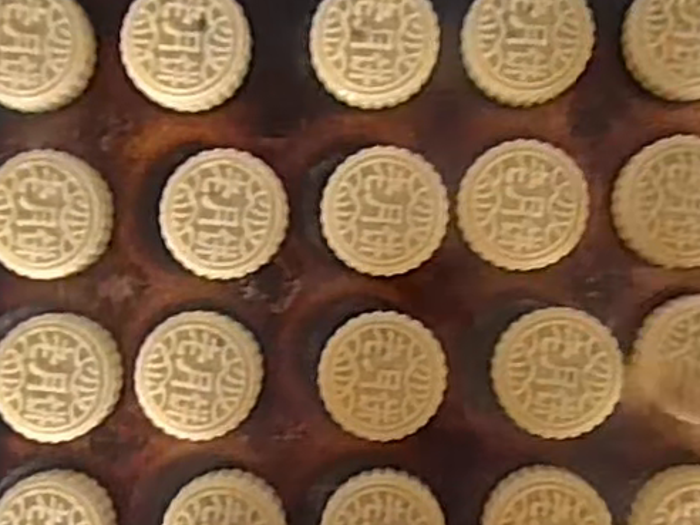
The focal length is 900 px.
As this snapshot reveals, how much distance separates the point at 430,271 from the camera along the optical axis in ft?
1.70

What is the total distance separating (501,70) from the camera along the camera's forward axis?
0.50m

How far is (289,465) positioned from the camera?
534 mm

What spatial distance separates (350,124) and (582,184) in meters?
0.14

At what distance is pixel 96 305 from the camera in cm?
54.3

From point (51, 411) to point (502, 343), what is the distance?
0.26m

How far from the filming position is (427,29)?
1.659 ft

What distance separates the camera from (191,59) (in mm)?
510

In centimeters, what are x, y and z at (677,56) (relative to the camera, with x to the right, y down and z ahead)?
(18.2, -11.4, 49.8)

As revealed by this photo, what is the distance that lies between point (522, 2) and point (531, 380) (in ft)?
0.69

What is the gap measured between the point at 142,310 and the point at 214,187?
9.0cm

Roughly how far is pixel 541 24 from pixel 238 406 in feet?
0.90

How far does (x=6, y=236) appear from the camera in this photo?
511 mm

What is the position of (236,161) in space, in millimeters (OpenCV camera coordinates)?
(-64, -57, 509)

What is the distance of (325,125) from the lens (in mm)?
534

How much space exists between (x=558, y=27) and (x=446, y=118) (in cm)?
8.0

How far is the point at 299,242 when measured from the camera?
0.53 metres

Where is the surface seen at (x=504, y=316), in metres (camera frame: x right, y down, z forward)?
(0.090, 0.031, 0.518)
